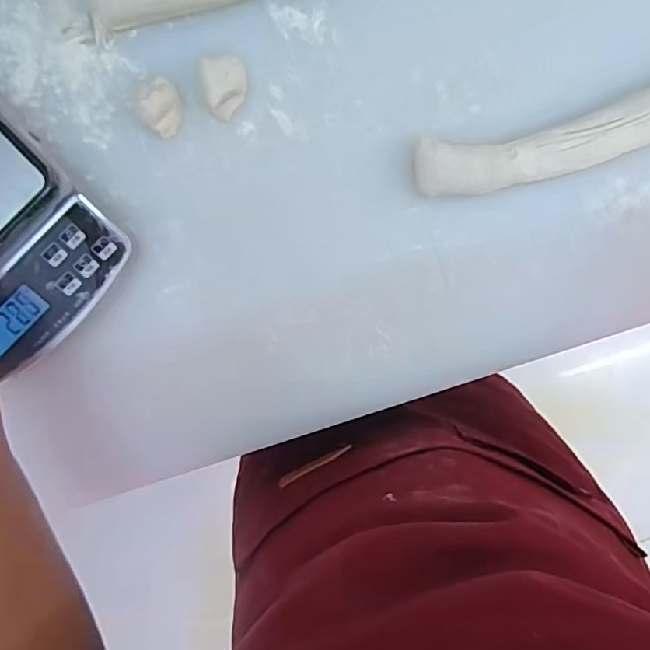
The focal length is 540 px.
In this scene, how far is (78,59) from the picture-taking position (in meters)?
0.396

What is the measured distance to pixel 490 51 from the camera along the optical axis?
0.397 metres

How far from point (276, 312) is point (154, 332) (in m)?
0.095

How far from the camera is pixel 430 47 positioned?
39.9cm

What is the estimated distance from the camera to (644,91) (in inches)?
15.36

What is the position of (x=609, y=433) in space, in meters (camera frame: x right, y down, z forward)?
(0.629, 0.239, 1.220)

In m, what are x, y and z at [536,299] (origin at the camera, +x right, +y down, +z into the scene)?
(0.164, -0.020, 0.423)

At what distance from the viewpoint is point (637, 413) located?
4.025 feet

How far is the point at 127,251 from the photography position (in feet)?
1.280

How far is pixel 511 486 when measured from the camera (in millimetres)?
352

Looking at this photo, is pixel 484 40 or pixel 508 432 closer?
pixel 484 40

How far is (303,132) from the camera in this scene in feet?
1.329

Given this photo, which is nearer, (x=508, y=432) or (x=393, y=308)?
(x=393, y=308)

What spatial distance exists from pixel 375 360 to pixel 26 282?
264 mm

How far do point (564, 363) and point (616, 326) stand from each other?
2.742 ft

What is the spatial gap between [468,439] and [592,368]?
91.3 cm

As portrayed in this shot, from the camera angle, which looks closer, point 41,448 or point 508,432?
point 41,448

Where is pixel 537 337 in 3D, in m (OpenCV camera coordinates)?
(0.166, 0.010, 0.427)

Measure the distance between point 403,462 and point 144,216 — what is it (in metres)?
0.265

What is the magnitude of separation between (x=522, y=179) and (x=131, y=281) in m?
0.299

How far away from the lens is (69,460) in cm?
41.6
